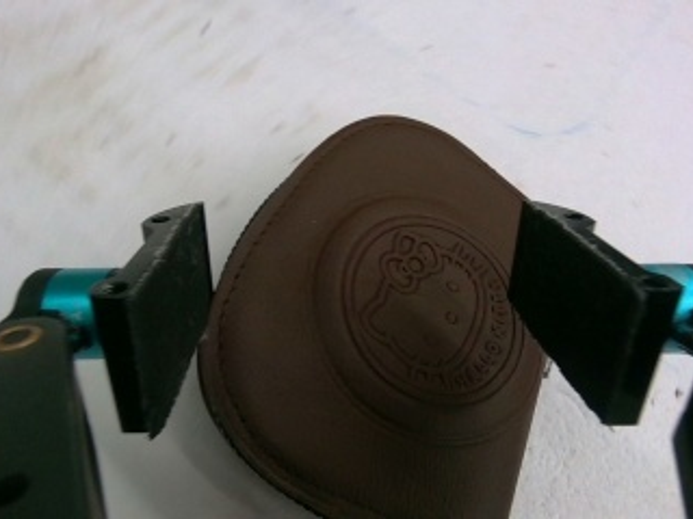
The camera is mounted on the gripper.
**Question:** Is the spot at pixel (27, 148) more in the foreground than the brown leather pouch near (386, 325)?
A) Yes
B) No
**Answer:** B) No

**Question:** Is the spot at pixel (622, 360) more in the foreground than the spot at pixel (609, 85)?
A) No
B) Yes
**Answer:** B) Yes

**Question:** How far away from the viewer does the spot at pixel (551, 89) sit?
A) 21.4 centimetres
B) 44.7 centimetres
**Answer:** A) 21.4 centimetres

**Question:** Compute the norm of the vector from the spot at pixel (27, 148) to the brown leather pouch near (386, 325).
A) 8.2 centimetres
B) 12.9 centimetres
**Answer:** B) 12.9 centimetres

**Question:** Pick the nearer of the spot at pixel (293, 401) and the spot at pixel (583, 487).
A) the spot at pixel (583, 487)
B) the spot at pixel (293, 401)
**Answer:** B) the spot at pixel (293, 401)

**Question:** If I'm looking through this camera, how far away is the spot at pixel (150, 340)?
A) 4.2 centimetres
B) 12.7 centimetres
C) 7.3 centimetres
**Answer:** C) 7.3 centimetres

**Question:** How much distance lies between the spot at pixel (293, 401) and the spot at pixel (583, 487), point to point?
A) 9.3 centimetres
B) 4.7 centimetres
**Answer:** A) 9.3 centimetres

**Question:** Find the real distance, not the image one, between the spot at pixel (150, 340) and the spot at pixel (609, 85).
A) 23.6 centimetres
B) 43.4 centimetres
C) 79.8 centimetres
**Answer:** A) 23.6 centimetres

